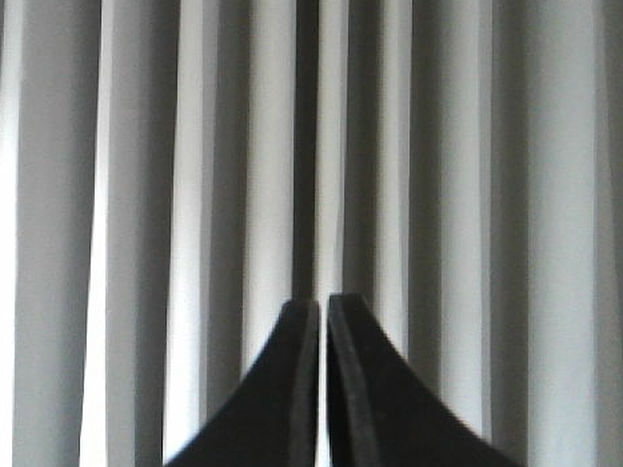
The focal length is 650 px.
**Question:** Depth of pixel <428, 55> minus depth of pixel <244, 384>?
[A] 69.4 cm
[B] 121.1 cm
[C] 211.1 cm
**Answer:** A

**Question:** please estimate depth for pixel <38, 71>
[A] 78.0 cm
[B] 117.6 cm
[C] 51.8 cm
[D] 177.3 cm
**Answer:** A

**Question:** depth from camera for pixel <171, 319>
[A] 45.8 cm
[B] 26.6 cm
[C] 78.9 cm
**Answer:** C

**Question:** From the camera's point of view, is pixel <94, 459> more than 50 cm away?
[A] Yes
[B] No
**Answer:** A

